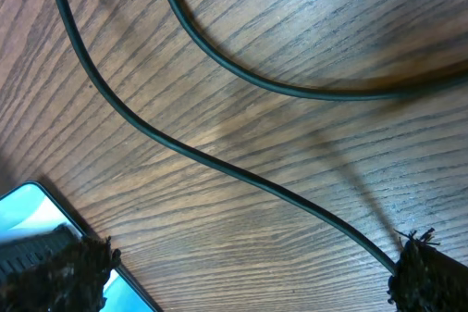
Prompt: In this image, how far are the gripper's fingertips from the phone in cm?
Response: about 22.7 centimetres

